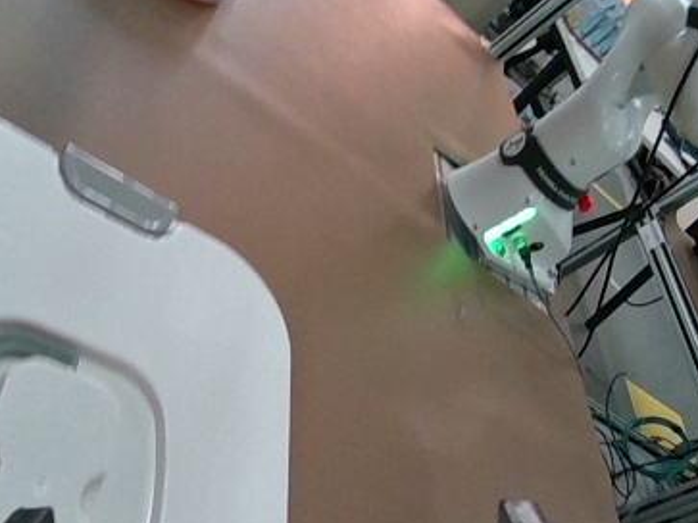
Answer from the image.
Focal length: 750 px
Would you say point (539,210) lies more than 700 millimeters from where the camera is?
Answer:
yes
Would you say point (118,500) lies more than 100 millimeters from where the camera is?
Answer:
yes
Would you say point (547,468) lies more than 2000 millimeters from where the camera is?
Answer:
no
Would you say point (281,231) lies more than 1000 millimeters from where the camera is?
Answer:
no
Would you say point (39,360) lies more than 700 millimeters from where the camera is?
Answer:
no
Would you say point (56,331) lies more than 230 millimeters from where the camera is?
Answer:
yes
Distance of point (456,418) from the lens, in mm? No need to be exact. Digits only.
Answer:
787
